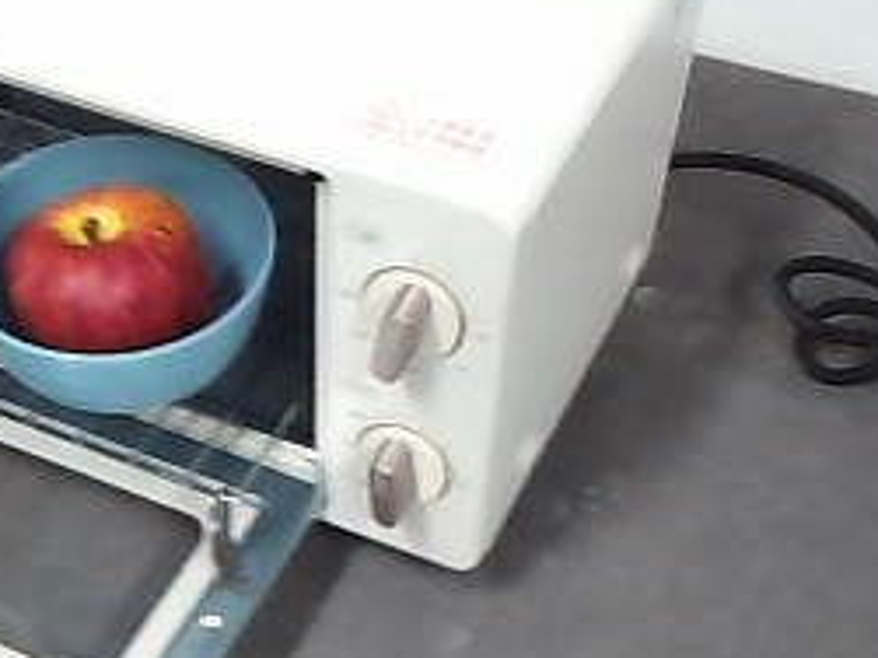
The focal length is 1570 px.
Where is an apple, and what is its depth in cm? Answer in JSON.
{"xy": [103, 267], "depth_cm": 55.1}
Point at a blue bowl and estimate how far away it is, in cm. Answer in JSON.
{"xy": [110, 383], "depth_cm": 56.7}
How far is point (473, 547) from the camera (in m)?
0.604
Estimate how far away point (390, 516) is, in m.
0.586
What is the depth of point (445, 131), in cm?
49.4
